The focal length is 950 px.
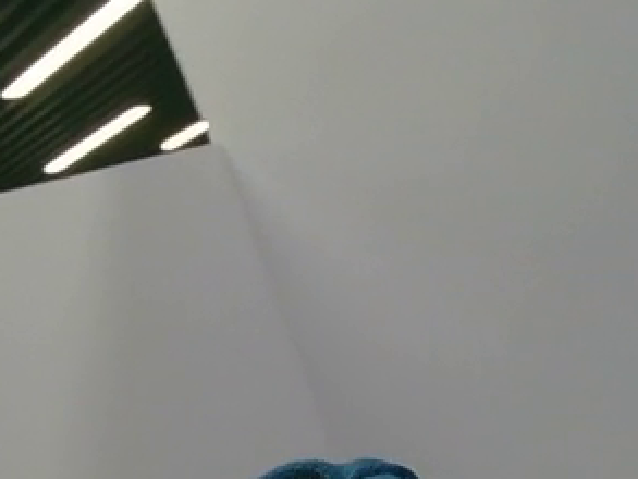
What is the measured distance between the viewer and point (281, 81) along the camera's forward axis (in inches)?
42.48

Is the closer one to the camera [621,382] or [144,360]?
[621,382]

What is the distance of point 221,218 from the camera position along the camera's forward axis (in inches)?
43.91

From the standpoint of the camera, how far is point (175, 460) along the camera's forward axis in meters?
0.999

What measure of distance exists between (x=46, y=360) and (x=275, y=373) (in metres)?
0.275

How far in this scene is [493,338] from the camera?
93.8 cm

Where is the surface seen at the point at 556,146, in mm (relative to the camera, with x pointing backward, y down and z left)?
(-849, -84, -212)

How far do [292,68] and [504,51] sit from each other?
0.902 feet

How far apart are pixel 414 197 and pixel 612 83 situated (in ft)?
0.815

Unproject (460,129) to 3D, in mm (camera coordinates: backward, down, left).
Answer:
(-920, -107, -136)

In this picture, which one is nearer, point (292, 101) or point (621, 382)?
point (621, 382)

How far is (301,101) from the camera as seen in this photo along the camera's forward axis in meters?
1.062

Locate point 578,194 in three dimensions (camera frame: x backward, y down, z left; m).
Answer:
(-0.844, -0.041, -0.232)

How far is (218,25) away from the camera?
1.130 meters

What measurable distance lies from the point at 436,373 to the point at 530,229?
0.204 metres

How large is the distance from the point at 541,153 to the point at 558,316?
0.154 m

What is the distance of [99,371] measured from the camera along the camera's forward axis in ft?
3.197

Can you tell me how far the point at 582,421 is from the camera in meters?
0.884

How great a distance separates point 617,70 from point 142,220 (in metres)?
0.528

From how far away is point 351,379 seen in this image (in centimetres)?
109.5
